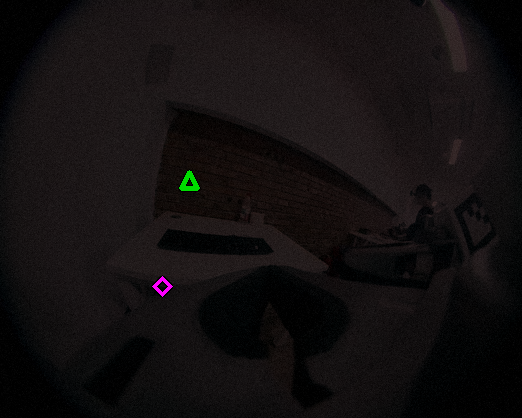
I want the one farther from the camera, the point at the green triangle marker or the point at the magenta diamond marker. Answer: the point at the green triangle marker
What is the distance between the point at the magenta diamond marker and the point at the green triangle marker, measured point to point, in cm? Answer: 64.6 cm
